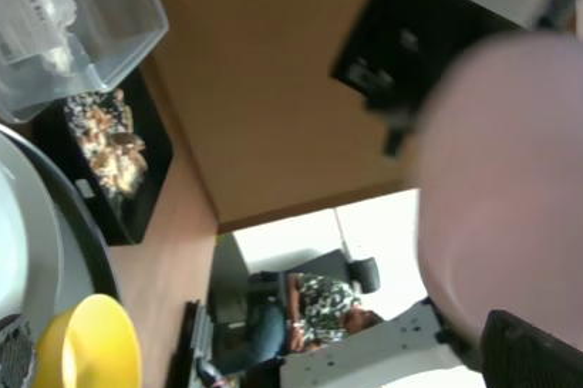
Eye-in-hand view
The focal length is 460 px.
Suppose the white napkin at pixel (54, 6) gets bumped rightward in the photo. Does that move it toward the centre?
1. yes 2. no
1. yes
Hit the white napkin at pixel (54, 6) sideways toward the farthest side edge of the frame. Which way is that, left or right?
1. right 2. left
1. right
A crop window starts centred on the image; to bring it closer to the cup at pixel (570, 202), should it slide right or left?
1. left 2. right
2. right
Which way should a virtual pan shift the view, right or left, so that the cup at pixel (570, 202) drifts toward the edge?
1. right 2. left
2. left
